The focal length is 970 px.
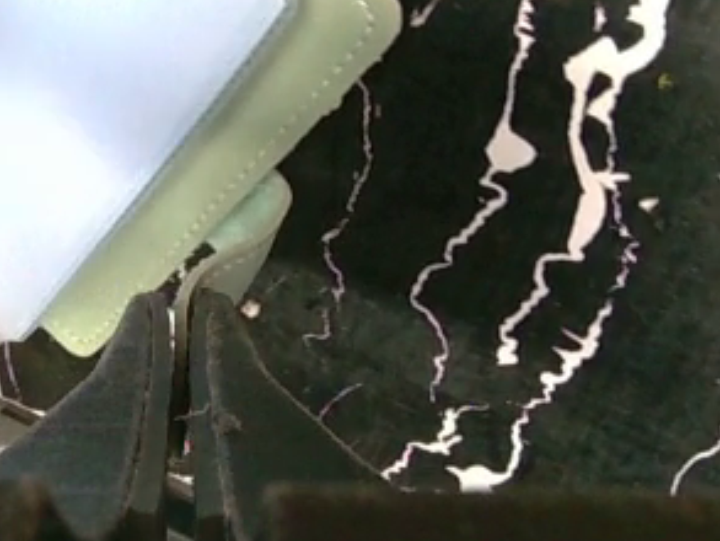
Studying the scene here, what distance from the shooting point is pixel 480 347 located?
0.576 ft

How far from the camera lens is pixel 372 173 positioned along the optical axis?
0.536 feet

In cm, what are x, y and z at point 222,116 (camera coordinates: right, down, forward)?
(-2.1, -2.4, 14.6)

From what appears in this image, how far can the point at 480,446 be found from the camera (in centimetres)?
18.7

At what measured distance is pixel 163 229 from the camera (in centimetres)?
16.2

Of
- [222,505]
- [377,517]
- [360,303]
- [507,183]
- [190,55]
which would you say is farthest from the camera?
[360,303]

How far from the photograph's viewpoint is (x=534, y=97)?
149mm

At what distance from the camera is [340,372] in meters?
0.188

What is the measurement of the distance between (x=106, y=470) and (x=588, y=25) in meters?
0.096

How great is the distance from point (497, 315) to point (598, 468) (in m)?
0.034

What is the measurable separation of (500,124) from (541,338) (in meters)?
0.039

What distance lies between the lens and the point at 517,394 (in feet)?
0.585

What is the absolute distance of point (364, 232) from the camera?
0.170 m

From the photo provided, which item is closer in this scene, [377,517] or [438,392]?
[377,517]

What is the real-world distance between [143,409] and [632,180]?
0.088 m

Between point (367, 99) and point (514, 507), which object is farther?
point (367, 99)

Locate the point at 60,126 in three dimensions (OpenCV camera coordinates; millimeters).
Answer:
(-49, -23, 151)

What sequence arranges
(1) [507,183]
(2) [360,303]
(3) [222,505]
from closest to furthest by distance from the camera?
(3) [222,505] → (1) [507,183] → (2) [360,303]

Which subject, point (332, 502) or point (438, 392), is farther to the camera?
point (438, 392)

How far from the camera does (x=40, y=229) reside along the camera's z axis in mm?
161

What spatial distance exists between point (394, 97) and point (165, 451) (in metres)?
0.084

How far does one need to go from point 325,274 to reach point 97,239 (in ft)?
0.140

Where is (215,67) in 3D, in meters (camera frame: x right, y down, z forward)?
(-0.021, -0.029, 0.137)
